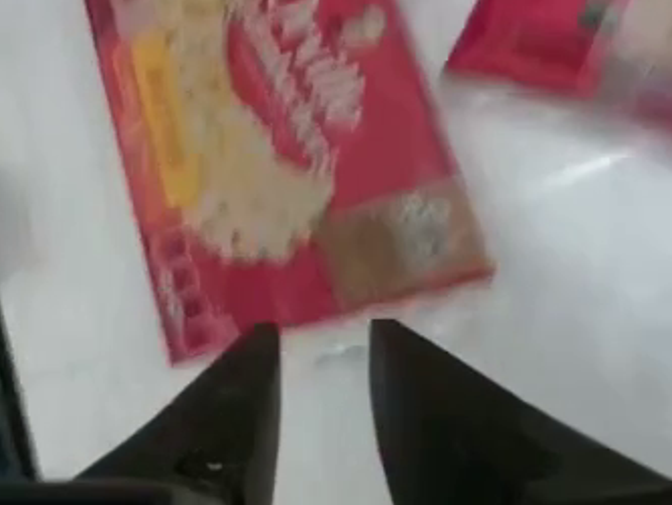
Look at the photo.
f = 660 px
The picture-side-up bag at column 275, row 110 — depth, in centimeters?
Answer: 19.9 centimeters
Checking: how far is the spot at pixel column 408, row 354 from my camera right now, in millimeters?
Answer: 92 millimeters
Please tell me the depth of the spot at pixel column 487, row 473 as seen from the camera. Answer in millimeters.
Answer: 65 millimeters
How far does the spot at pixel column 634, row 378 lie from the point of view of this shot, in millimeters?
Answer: 186 millimeters
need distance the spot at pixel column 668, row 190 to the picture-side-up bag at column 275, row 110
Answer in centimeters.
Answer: 11.1 centimeters
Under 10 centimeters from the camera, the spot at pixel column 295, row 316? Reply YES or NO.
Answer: NO
